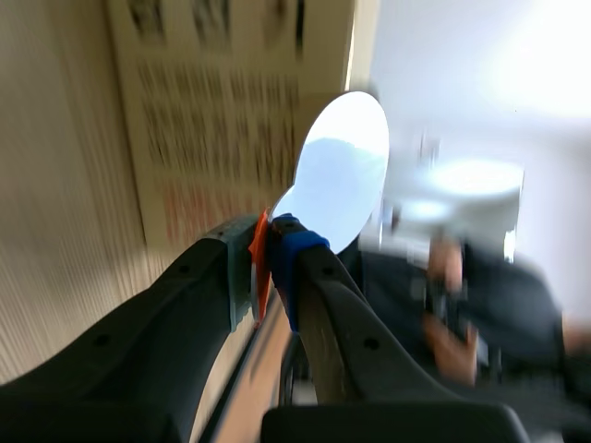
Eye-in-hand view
### Depth reading at the point at (235, 197)?
[1] 48 millimeters [2] 26 millimeters [3] 91 millimeters [4] 171 millimeters
[4] 171 millimeters

### How far away from the viewer does the point at (30, 309) sit?
[1] 1024 millimeters [2] 275 millimeters [3] 531 millimeters [4] 143 millimeters
[4] 143 millimeters

### Find the depth of the point at (480, 181).
[1] 2803 millimeters [2] 11781 millimeters [3] 24153 millimeters [4] 5746 millimeters
[1] 2803 millimeters

### Depth to the point at (167, 150), please.
[1] 117 millimeters [2] 169 millimeters [3] 244 millimeters
[2] 169 millimeters

### Which has the lower depth value, the point at (441, 199) or the point at (227, 34)?
[1] the point at (227, 34) [2] the point at (441, 199)
[1] the point at (227, 34)

### What's the distance to the point at (374, 179) from the camera position?
[1] 49 millimeters [2] 93 millimeters [3] 175 millimeters [4] 26 millimeters
[3] 175 millimeters

